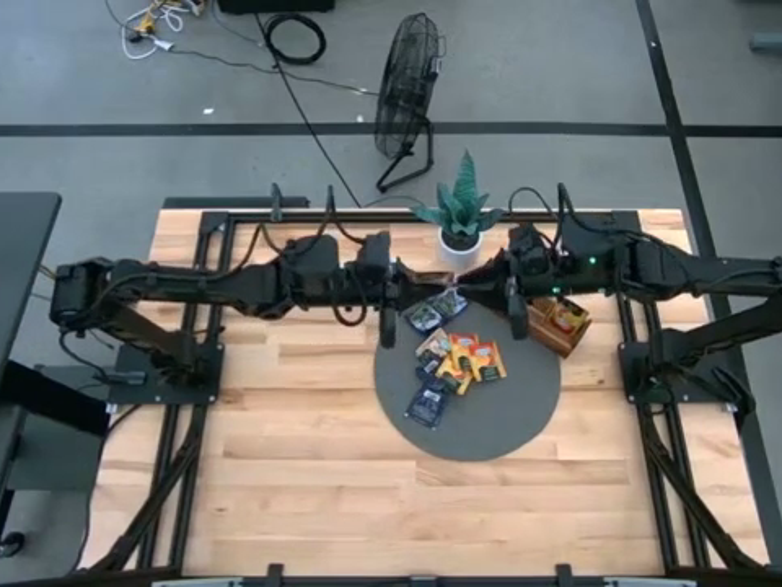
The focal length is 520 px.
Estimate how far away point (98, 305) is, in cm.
65.8
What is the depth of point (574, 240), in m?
0.618
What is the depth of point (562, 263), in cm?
69.0
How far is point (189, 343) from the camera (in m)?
0.918
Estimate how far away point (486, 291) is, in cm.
71.0
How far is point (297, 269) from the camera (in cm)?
66.2
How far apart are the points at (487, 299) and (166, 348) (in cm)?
54.2
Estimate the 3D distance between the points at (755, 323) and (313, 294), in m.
0.651
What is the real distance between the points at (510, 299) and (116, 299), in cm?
50.4
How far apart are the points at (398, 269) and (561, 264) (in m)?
0.232
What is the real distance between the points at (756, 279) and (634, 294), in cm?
15.4
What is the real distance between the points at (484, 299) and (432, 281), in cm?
8.5
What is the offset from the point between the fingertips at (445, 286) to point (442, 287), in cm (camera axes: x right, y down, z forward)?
-0.5, 0.3, -0.9
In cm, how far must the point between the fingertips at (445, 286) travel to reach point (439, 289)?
1.4
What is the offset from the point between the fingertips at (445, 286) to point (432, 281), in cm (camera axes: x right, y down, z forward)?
-2.0, -0.7, -0.7
